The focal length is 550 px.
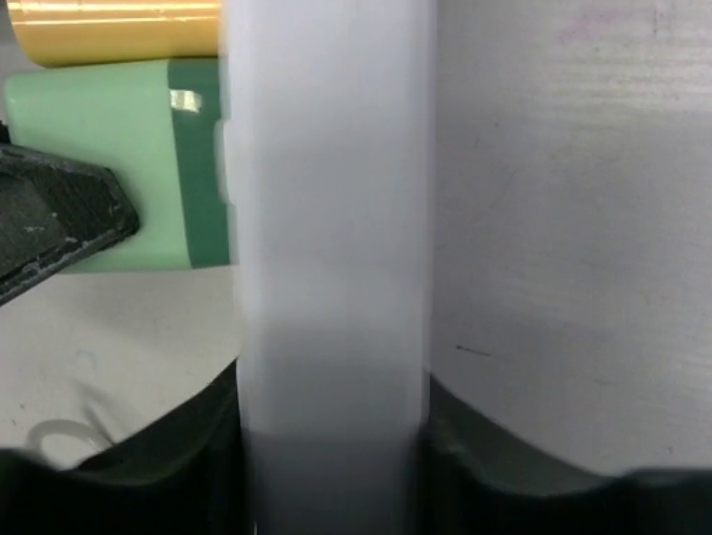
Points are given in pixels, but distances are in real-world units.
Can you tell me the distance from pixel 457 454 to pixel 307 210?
0.132 feet

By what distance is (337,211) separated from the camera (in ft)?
0.24

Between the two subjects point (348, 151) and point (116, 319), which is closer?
point (348, 151)

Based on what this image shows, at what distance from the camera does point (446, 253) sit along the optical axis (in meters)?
0.15

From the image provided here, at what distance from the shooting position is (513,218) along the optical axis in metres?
0.14

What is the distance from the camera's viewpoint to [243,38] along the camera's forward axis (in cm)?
7.2

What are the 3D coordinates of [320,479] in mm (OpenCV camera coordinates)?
(-5, 32, 80)

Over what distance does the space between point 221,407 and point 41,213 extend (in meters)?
0.05

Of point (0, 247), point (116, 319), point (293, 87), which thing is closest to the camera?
point (293, 87)

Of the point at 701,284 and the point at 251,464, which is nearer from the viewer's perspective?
the point at 251,464

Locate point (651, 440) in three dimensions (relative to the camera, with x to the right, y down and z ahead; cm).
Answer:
(7.3, 4.3, 13.5)

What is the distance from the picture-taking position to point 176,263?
114 mm

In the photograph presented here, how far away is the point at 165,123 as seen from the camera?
0.346ft

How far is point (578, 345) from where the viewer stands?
0.14 metres

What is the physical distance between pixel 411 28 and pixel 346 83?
11 mm

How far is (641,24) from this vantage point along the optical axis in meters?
0.12

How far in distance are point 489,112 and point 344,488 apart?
9.9 cm

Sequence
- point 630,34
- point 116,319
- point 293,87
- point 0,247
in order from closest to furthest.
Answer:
point 293,87 < point 0,247 < point 630,34 < point 116,319

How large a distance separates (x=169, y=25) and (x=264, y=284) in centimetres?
5.8

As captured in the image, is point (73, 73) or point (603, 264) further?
point (603, 264)

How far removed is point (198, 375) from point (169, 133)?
0.388ft

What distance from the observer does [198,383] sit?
0.663 ft

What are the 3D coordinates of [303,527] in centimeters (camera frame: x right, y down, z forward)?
(-0.8, 4.0, 8.2)
